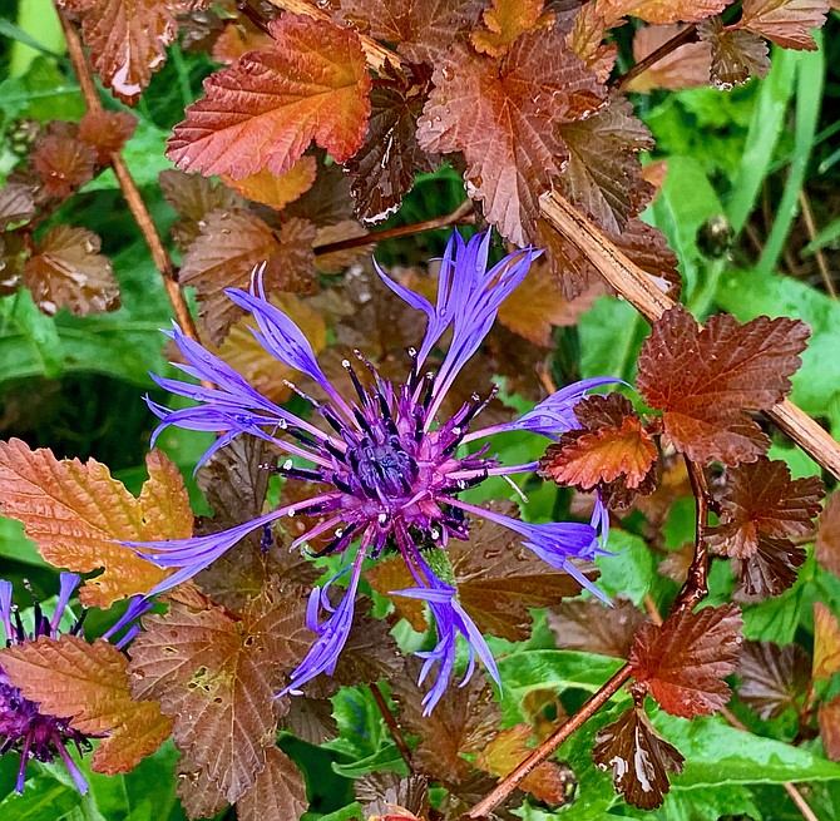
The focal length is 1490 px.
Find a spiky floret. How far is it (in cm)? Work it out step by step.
Pixel: (378, 455)
Edges: (156, 590), (535, 256)
Size in pixels = √((535 − 156)² + (590 − 256)²) = 505 px
Real size ≈ 6.3 cm
Depth = focal length × real size ÷ size in pixels = 1490 × 6.3 ÷ 505 = 18.6 cm
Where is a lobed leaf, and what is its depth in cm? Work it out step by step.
Pixel: (510, 122)
Edges: (488, 219), (538, 29)
Size in pixels = √((538 − 488)² + (219 − 29)²) = 196 px
Real size ≈ 2.3 cm
Depth = focal length × real size ÷ size in pixels = 1490 × 2.3 ÷ 196 = 17.5 cm
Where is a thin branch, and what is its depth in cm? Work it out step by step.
Pixel: (128, 184)
Edges: (55, 6), (196, 340)
Size in pixels = √((196 − 55)² + (340 − 6)²) = 363 px
Real size ≈ 5.5 cm
Depth = focal length × real size ÷ size in pixels = 1490 × 5.5 ÷ 363 = 22.6 cm
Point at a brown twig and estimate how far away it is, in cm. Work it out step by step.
Pixel: (401, 231)
Edges: (315, 252), (473, 212)
Size in pixels = √((473 − 315)² + (252 − 212)²) = 163 px
Real size ≈ 2.2 cm
Depth = focal length × real size ÷ size in pixels = 1490 × 2.2 ÷ 163 = 20.1 cm
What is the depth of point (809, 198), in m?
0.329
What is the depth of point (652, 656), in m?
0.187
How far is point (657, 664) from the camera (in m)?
0.187
